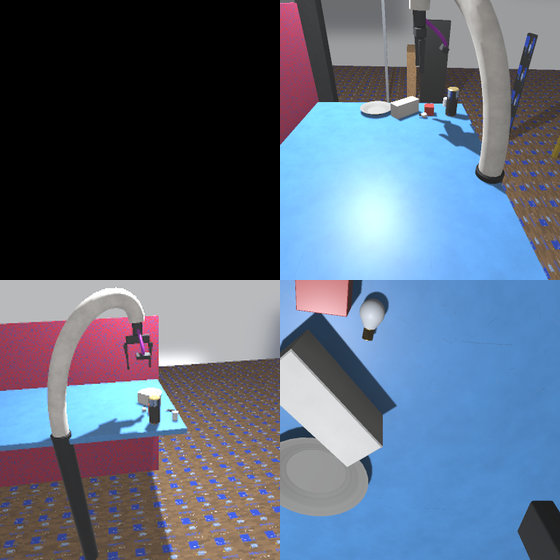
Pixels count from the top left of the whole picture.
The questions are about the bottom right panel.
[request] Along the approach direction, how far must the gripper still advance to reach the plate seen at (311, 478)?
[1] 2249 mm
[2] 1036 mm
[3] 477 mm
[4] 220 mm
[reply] [4] 220 mm
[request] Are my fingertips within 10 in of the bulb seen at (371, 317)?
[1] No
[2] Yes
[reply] [2] Yes
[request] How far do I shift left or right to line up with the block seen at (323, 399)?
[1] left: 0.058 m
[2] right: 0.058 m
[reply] [1] left: 0.058 m
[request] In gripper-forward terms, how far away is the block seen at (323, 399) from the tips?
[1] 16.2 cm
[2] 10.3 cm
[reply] [1] 16.2 cm
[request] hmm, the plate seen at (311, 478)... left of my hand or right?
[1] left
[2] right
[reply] [1] left
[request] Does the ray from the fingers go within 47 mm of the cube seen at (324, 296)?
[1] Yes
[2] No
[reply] [2] No
